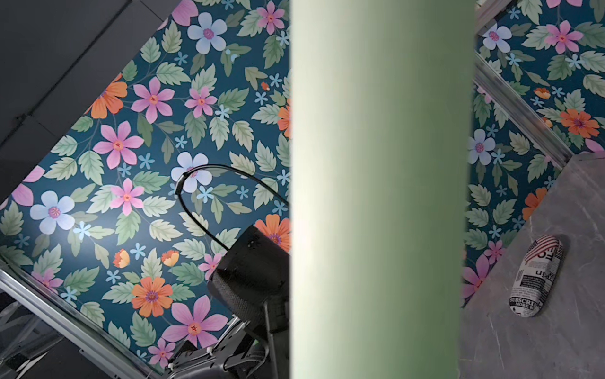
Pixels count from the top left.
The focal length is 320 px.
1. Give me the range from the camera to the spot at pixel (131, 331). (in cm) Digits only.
80.6
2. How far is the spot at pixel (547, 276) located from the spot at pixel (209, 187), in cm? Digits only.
73.2
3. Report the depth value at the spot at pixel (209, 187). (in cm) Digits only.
79.9
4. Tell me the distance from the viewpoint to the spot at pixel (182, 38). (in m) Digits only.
0.790
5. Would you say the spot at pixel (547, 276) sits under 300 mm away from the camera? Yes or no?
No
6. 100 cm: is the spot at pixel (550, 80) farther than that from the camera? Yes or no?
No
